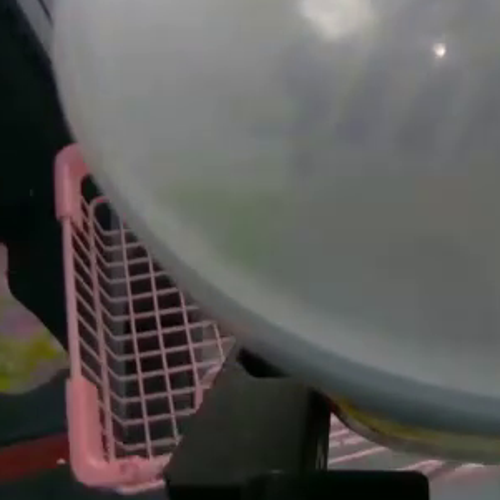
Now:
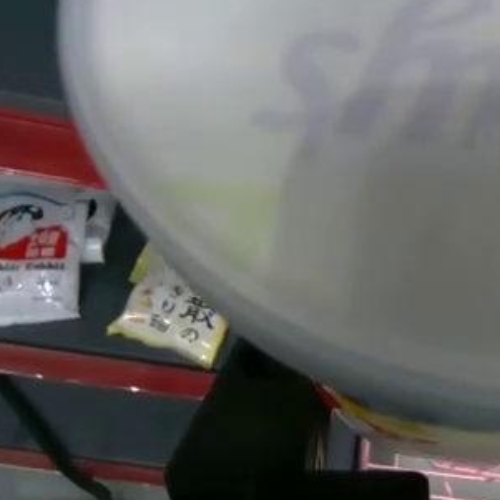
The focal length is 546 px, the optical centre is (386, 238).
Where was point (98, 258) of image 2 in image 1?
out of view
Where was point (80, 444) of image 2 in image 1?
out of view
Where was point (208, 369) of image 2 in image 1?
out of view
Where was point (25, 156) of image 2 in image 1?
out of view
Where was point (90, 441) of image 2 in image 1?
out of view
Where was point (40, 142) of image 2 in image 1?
out of view
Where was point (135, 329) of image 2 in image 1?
out of view
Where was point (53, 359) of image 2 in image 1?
out of view
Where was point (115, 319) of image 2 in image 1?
out of view
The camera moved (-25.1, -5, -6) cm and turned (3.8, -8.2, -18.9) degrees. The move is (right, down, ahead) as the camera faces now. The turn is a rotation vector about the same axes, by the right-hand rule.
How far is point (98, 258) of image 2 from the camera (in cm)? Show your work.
In image 1: out of view, so can't triangulate
Depth ≈ 69.2 cm
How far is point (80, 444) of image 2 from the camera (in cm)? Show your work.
In image 1: out of view, so can't triangulate
Depth ≈ 95.2 cm
